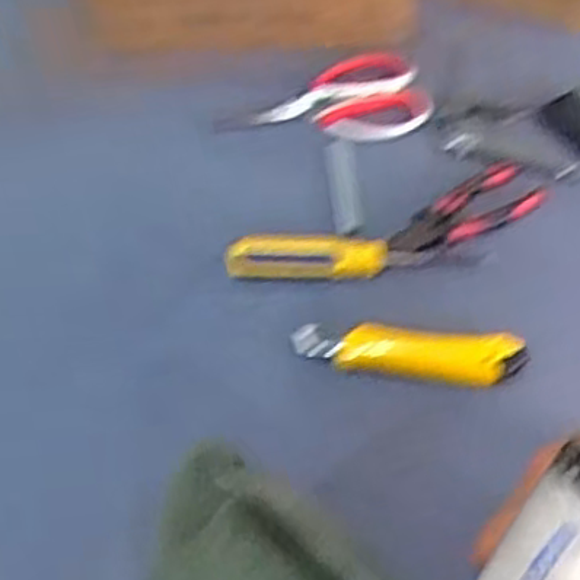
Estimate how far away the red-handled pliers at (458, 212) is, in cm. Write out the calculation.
Opposite edges: (399, 254), (540, 184)
True size parallel to the image plane ≈ 12.9 cm
Apparent size = √((540 − 399)² + (254 − 184)²) = 157 px
Focal length ≈ 900 px
Distance from the camera = focal length × true size ÷ apparent size = 900 × 12.9 ÷ 157 = 73.9 cm
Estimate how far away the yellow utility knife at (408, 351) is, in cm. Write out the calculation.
Opposite edges: (292, 347), (525, 362)
True size parallel to the image plane ≈ 17.4 cm
Apparent size = √((525 − 292)² + (362 − 347)²) = 233 px
Distance from the camera = focal length × true size ÷ apparent size = 900 × 17.4 ÷ 233 = 67.2 cm
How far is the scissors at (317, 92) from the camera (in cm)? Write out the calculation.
Opposite edges: (216, 126), (413, 64)
True size parallel to the image plane ≈ 18.3 cm
Apparent size = √((413 − 216)² + (126 − 64)²) = 207 px
Distance from the camera = focal length × true size ÷ apparent size = 900 × 18.3 ÷ 207 = 79.6 cm
